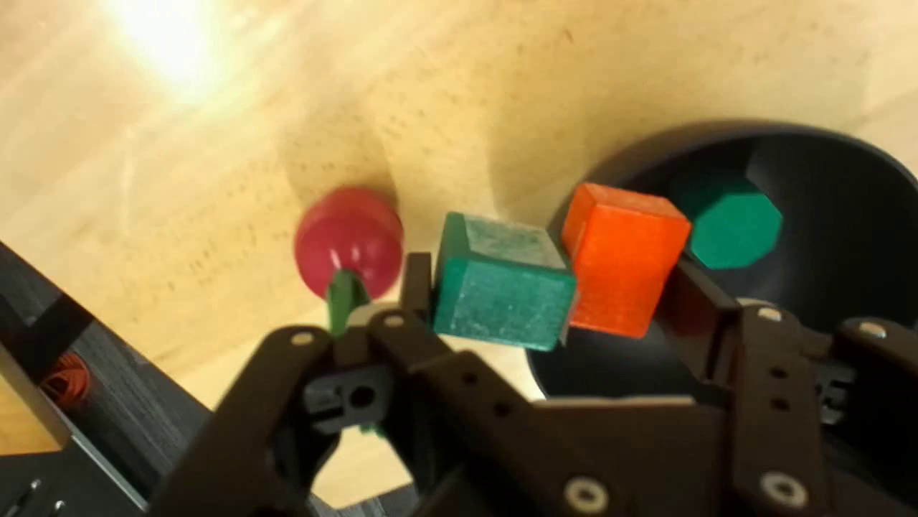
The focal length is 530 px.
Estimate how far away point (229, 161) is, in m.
0.259
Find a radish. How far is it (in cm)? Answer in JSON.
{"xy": [352, 238], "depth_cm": 22.6}
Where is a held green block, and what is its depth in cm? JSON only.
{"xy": [505, 297], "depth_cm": 14.4}
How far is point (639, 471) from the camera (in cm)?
8.0
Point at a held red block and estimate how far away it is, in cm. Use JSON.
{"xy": [623, 263], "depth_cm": 15.0}
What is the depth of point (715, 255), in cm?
22.2
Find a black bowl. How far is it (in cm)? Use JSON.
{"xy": [846, 207], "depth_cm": 22.9}
